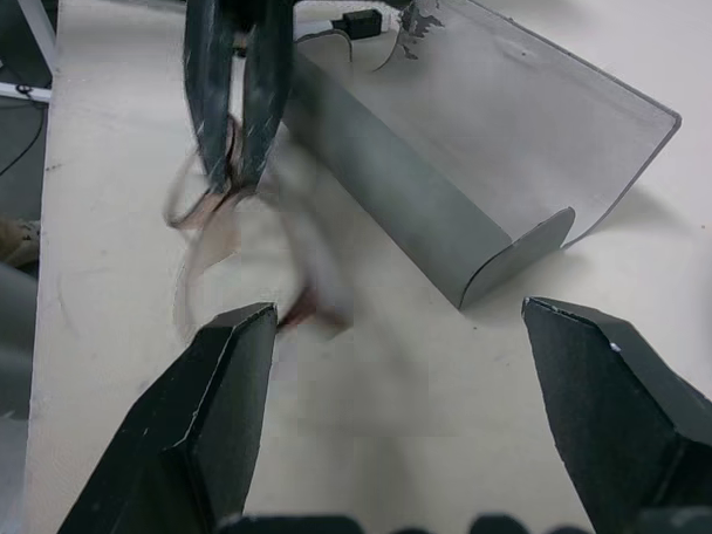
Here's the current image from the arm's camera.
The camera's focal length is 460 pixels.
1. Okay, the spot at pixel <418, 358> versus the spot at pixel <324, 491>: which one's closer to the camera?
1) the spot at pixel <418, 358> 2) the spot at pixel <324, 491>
2
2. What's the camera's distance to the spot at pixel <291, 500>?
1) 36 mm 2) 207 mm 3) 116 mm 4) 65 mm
3
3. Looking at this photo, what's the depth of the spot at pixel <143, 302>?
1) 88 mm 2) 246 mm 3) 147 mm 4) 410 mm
3
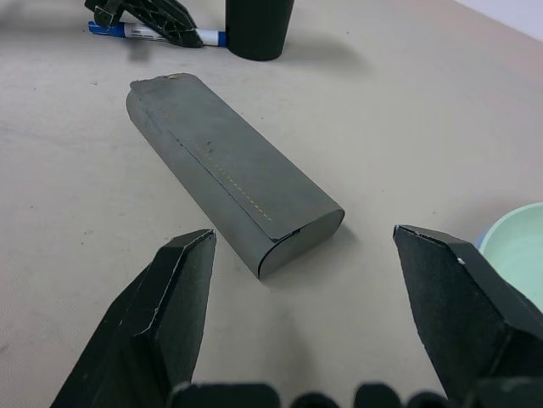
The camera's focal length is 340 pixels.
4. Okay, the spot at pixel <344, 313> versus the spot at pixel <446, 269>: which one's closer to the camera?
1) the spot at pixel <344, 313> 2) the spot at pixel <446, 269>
2
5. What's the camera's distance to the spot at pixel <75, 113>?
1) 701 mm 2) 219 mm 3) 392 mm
2
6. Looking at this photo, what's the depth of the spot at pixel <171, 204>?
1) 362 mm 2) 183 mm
2
